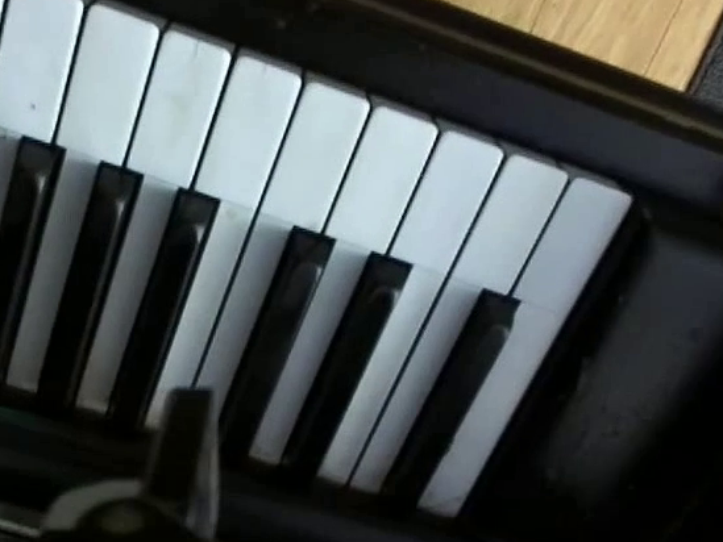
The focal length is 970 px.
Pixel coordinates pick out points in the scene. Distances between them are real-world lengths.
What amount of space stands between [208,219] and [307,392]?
0.256 feet

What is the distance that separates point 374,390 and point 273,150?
0.098m

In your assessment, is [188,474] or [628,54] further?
[628,54]

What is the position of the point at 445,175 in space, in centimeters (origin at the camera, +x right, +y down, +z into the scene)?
(2.7, -3.1, 32.4)

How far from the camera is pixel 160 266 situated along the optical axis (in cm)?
32.8

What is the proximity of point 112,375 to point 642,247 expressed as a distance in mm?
192

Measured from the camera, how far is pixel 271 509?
0.355 meters

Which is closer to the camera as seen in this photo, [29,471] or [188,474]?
[188,474]

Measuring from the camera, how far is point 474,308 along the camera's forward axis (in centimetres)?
34.5

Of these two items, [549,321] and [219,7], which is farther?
[549,321]

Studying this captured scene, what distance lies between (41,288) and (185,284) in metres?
0.053

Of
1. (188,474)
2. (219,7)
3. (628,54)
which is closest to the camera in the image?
(188,474)

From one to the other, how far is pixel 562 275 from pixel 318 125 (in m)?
0.100

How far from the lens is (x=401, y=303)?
34.2 cm

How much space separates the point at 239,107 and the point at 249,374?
0.096m

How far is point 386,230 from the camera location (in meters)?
0.331

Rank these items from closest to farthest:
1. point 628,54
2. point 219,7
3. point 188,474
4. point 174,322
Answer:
point 188,474
point 219,7
point 174,322
point 628,54

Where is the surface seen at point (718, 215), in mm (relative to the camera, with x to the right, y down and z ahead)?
(125, -19, 353)

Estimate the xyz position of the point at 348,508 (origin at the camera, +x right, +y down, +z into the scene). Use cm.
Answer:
(-0.5, 9.1, 36.4)

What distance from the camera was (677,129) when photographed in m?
0.344

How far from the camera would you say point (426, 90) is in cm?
33.0

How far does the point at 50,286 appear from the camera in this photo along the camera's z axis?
0.335 m

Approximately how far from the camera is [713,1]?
1.026 meters
